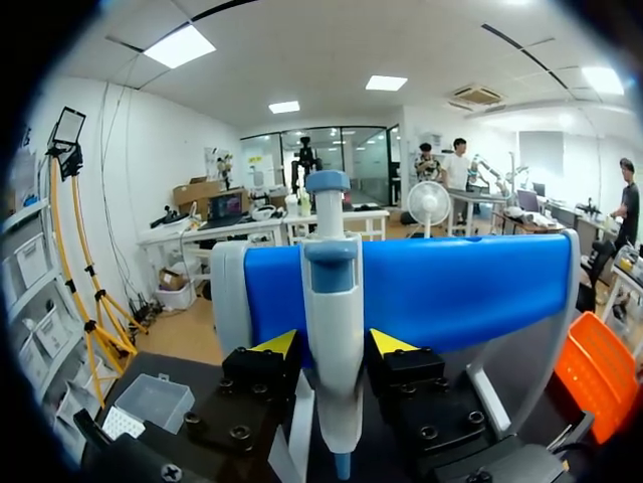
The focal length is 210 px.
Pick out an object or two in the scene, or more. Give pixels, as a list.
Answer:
- clear tip box [151, 404]

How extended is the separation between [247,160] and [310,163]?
3422mm

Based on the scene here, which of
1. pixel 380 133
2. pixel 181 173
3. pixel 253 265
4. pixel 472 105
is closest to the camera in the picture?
pixel 253 265

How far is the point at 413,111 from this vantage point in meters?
3.640

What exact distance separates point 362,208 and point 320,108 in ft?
12.424

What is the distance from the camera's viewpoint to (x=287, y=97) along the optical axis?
10.447 ft

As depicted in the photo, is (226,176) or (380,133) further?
(380,133)

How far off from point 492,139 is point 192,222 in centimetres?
631.5

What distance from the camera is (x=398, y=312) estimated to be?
4.38 inches

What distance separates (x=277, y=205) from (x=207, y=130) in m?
2.175

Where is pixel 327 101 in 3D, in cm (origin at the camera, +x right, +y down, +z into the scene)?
(-10.4, -310.9, 361.3)

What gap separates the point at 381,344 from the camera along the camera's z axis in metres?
0.089

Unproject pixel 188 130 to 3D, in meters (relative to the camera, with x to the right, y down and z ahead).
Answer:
(-2.379, -2.014, 2.509)

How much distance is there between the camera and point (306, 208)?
159.2 centimetres

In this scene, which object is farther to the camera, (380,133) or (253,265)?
(380,133)

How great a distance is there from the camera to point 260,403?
60 mm

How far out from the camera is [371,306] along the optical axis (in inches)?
4.44

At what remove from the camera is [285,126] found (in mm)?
4859
